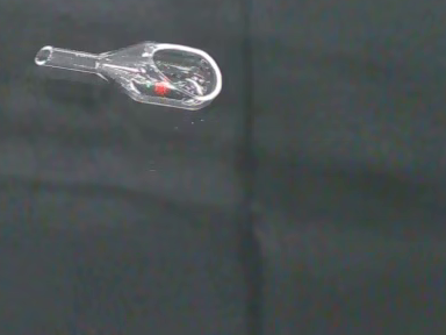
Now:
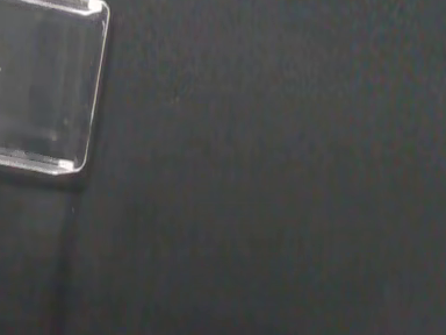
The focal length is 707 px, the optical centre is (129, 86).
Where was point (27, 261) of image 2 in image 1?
[219, 20]
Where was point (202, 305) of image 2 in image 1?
[346, 53]
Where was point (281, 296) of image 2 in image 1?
[403, 50]
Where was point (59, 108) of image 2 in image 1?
out of view
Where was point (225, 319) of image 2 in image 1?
[364, 62]
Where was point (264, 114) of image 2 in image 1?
out of view
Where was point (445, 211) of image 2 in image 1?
out of view
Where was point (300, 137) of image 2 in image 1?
out of view
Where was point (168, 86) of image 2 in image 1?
out of view
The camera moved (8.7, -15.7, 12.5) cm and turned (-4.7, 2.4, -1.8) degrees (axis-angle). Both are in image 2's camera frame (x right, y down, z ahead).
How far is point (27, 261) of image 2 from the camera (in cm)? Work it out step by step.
Match in image 1: (219, 20)
Lens distortion: small
Corrected for the turn = (219, 20) rotated by (4.7, -2.4, 1.8) degrees = (193, -36)
Parallax in y = -36 - 261 = -297 px
Pixels from centre = -36 - 86 = -122 px
Depth = (focal length * move down - pixels from centre * move ahead) / parallax = (707 * (-15.7) - (-122) * 12.5) / (-297) = (-11099.9 - (-1525)) / (-297) = -9574.9 / (-297) = 32.2 cm
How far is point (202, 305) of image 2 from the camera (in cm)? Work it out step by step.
Match in image 1: (346, 53)
Lens distortion: small
Corrected for the turn = (346, 53) rotated by (4.7, -2.4, 1.8) degrees = (317, 2)
Parallax in y = 2 - 305 = -303 px
Pixels from centre = 2 - 86 = -84 px
Depth = (focal length * move down - pixels from centre * move ahead) / parallax = (707 * (-15.7) - (-84) * 12.5) / (-303) = (-11099.9 - (-1050)) / (-303) = -10049.9 / (-303) = 33.2 cm
